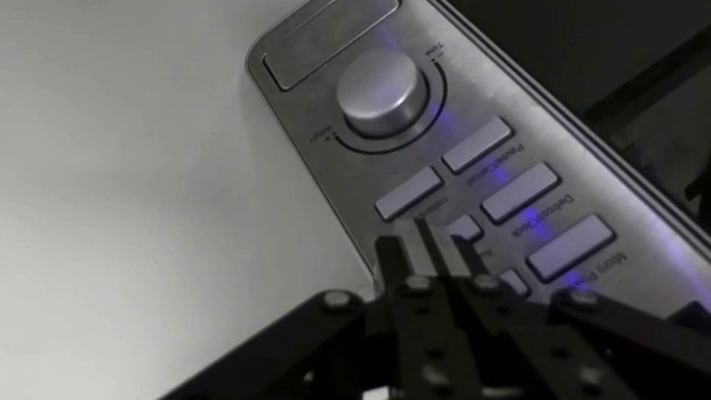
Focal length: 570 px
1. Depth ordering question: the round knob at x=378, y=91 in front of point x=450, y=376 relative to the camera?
no
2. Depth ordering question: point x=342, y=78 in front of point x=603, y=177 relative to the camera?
no
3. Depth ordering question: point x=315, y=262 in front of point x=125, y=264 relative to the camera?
no
